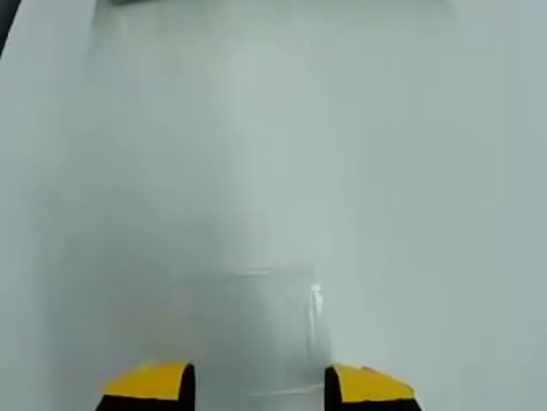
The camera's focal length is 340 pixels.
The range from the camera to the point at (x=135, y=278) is 123mm.
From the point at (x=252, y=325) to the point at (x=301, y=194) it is 55mm.
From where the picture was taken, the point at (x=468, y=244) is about 140mm away.
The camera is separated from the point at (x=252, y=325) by 122mm.
